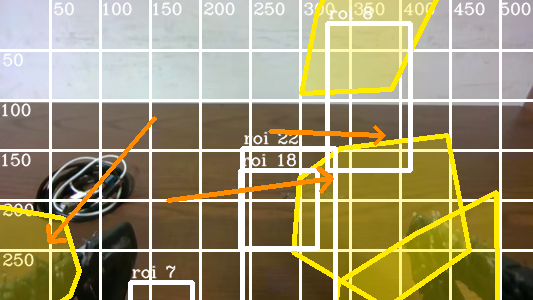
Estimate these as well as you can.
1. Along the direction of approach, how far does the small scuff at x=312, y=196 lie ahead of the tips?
9.2 inches
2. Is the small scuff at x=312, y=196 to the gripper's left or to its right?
right
